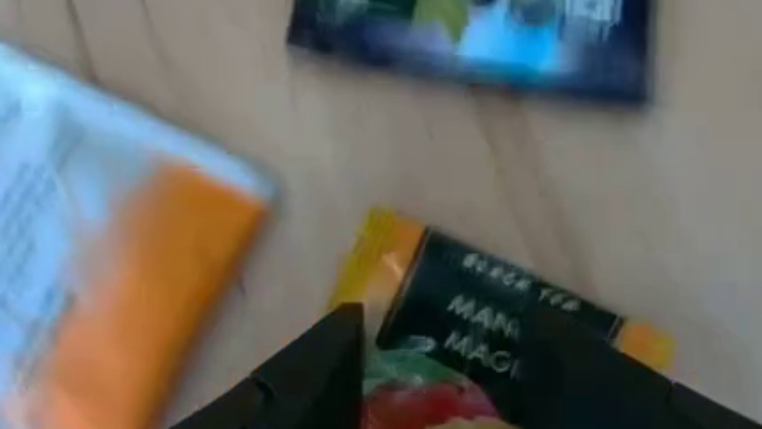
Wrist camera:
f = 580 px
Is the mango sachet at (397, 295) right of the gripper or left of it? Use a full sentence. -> Horizontally, the mango sachet at (397, 295) is offset from the gripper to the left.
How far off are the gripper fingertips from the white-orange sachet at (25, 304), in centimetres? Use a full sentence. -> Measured at the fingertips, my distance to the white-orange sachet at (25, 304) is 7.9cm.
